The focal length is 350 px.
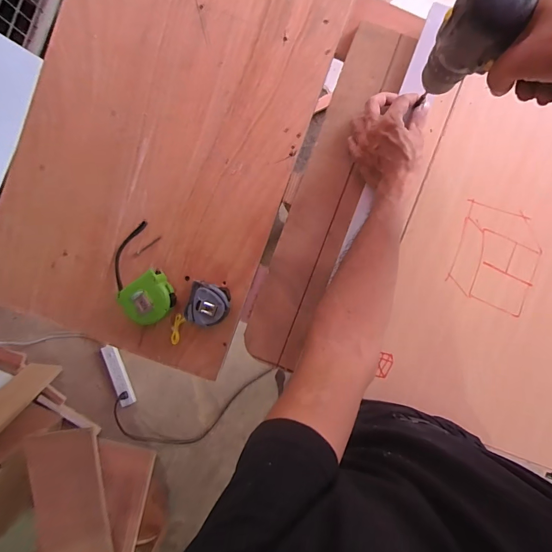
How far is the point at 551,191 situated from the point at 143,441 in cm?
147.9

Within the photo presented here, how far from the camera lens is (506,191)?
515mm

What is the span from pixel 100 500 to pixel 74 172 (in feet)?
2.96

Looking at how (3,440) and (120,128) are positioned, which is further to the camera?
(3,440)

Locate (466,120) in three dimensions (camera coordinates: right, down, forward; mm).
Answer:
(296, -242, 506)

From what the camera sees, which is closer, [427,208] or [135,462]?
[427,208]

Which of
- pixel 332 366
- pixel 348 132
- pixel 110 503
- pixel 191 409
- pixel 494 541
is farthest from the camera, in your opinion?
pixel 191 409

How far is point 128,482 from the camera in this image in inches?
39.86

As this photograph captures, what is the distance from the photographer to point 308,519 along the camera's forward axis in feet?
0.74

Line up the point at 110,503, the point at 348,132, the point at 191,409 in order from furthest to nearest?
the point at 191,409, the point at 110,503, the point at 348,132

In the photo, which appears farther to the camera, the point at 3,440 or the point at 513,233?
the point at 3,440

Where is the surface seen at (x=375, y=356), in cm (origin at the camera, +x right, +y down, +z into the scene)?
(10.6, 8.4, 36.2)

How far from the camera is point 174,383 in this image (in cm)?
140.5

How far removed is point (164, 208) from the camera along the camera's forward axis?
22.23 inches

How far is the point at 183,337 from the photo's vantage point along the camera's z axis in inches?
22.49

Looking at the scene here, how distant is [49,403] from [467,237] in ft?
4.74

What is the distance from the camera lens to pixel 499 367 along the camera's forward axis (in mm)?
548

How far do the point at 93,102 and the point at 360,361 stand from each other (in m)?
0.56

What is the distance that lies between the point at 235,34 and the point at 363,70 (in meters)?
0.21

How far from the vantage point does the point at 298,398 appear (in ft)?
0.99

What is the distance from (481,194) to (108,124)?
59.9 centimetres

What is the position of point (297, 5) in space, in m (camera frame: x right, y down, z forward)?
(0.035, -0.427, 0.523)

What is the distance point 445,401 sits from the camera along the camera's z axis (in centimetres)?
56.0
